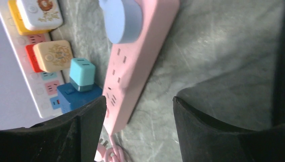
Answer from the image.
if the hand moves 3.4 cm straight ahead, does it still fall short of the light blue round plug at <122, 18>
no

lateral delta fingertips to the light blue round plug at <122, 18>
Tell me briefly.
About 1.0 cm to the left.

